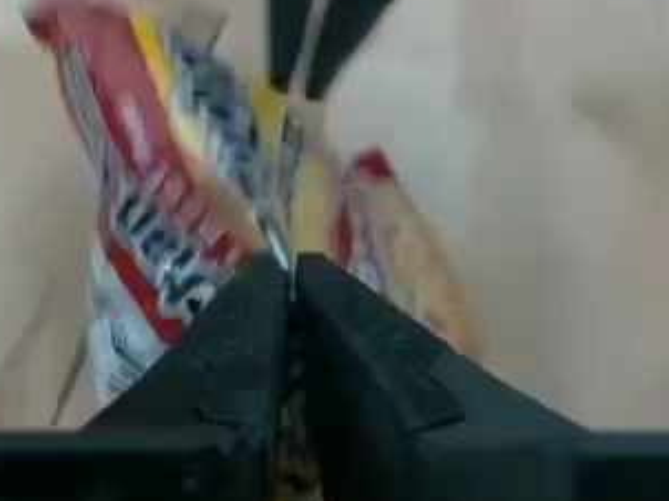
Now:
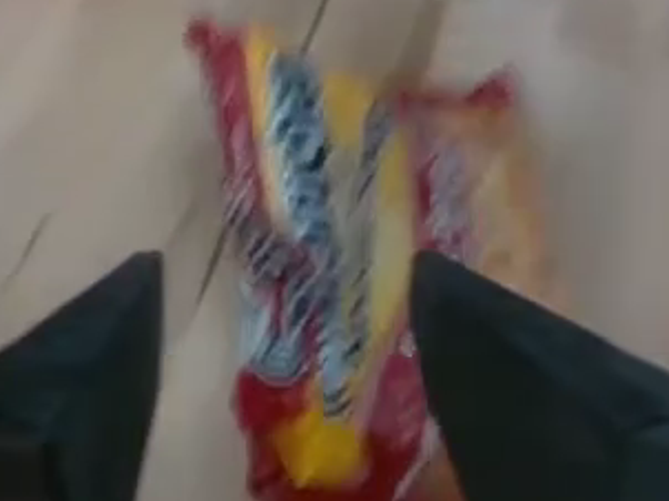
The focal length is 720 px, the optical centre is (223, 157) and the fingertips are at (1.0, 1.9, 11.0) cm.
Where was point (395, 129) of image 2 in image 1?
[310, 162]
